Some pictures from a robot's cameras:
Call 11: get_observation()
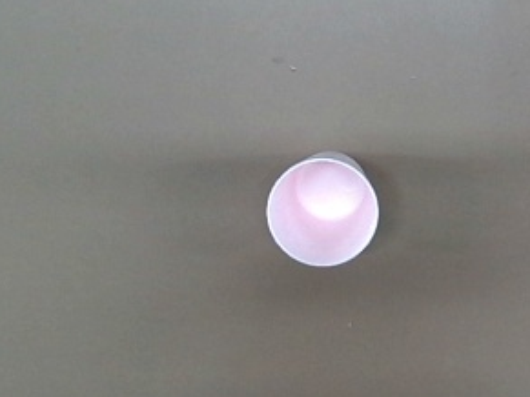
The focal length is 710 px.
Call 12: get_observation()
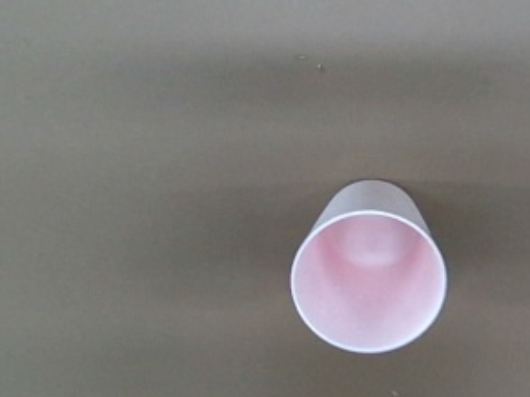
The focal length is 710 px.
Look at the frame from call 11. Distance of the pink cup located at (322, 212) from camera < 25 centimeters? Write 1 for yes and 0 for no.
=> 0
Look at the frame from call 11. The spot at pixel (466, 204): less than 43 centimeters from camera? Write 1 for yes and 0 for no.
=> 0
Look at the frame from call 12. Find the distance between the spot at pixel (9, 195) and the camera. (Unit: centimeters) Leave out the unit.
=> 45
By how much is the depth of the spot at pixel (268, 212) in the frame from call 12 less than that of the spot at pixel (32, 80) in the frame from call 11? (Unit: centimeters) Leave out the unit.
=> 16
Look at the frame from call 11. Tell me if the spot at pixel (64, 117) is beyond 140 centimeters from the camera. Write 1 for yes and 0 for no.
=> 0
